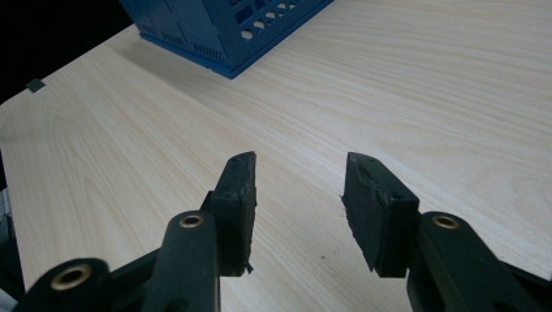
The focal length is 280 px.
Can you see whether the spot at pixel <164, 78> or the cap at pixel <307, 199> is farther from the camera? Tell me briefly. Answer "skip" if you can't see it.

skip

How much distance lies between the spot at pixel <176, 234> and the spot at pixel <155, 163>, point to point? Tell me briefly.

About 7.9 in.

Give a pixel on a rack, and its distance along the optical axis in inches. Answer "skip" if you can't see it.

<221, 33>, 10.6 in

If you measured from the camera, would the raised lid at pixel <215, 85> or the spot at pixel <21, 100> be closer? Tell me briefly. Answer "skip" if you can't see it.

skip

